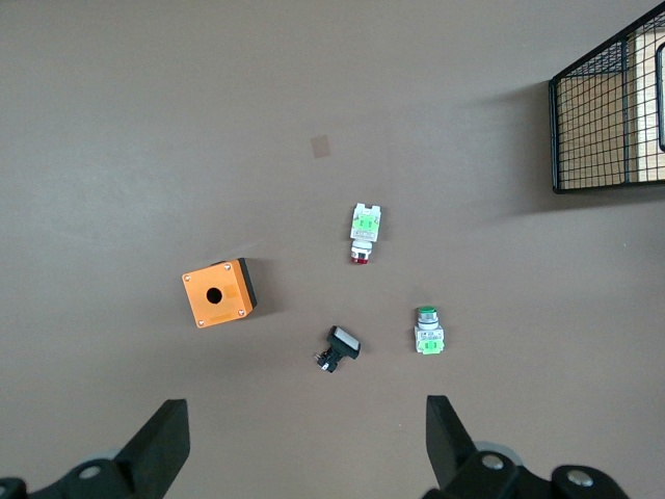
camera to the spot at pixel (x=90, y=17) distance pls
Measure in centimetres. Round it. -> 56
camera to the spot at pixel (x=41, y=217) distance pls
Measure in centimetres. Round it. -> 60
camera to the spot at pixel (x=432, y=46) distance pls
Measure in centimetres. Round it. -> 55
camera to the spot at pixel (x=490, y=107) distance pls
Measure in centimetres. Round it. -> 56
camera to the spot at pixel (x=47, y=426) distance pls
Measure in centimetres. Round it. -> 64
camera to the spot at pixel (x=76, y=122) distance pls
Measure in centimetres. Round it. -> 58
